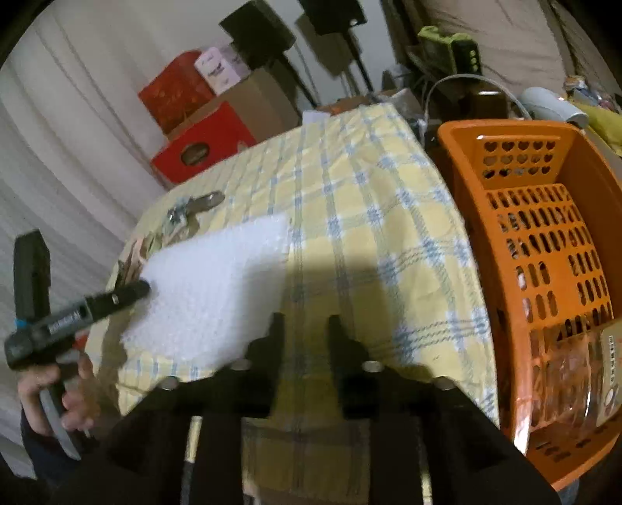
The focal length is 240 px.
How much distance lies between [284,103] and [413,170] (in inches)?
30.17

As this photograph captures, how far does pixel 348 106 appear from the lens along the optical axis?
0.590 meters

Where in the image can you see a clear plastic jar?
(575, 377)

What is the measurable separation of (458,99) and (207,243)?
0.402 metres

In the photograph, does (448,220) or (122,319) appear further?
(122,319)

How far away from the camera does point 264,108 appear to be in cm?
61.3

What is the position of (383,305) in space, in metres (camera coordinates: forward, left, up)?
(0.122, -0.042, -0.026)

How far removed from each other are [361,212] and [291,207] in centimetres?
6.8

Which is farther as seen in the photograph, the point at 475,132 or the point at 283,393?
the point at 475,132

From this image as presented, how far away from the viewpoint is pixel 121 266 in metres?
0.320

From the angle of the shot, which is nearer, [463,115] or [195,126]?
[463,115]

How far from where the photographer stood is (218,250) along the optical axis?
0.670 ft

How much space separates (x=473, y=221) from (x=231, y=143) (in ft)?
2.170

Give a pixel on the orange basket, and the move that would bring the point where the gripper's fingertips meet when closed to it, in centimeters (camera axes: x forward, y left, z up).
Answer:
(459,194), offset (4.8, -13.8, 9.3)

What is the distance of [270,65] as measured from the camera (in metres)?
0.668

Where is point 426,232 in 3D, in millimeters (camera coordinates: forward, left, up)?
(129, -72, 15)

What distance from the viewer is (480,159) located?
20.2cm

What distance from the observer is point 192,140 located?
59.9 centimetres

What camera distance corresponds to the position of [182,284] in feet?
0.643
